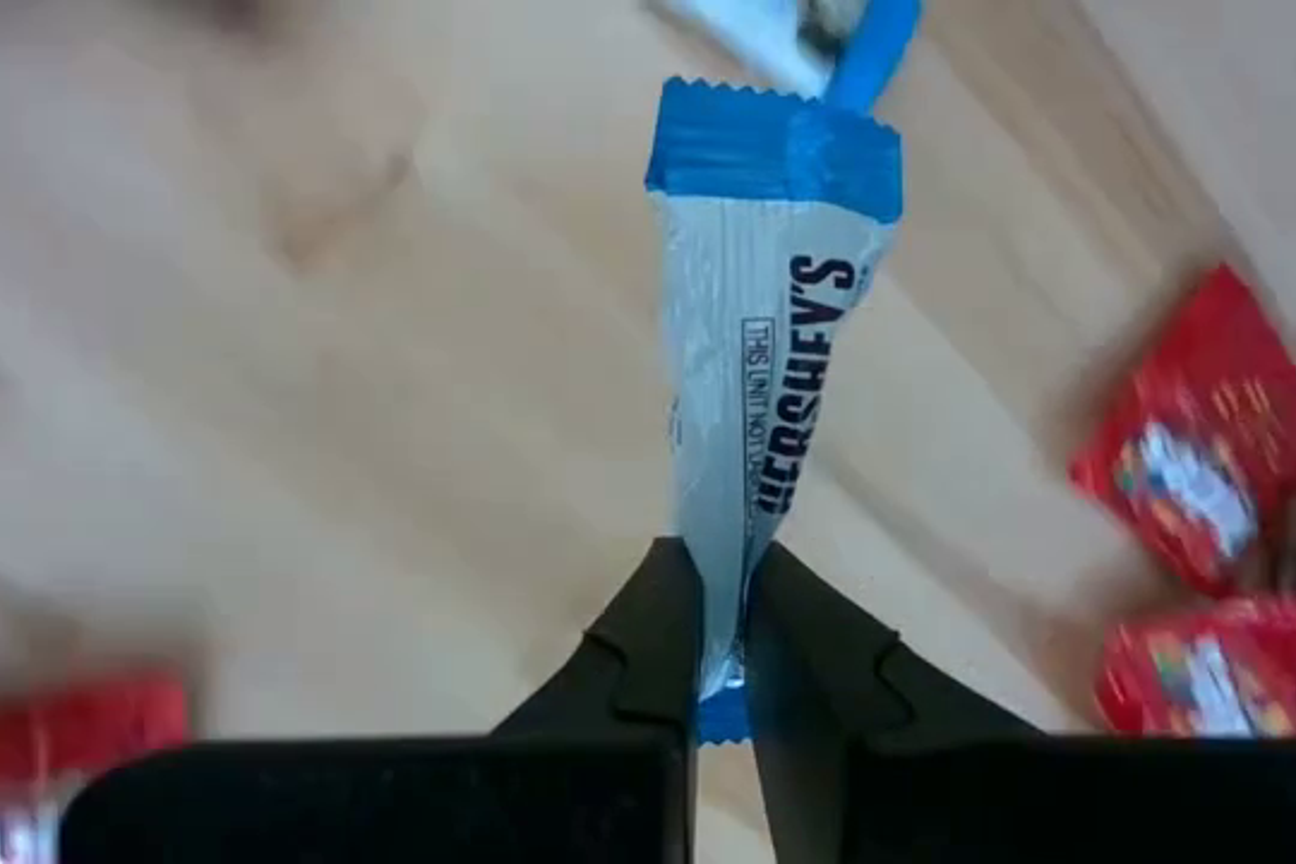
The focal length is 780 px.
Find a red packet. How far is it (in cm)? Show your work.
Pixel: (1215, 435)
Opposite edges: (1135, 530), (1286, 356)
Apparent size = sqrt((1286 - 1135)**2 + (530 - 356)**2) = 230 px
Actual size ~ 6.5 cm
Distance from the camera = focal length * actual size / apparent size = 780 * 6.5 / 230 = 22.0 cm
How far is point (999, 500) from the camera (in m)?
0.213
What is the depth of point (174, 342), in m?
0.157
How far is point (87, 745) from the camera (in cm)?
15.8
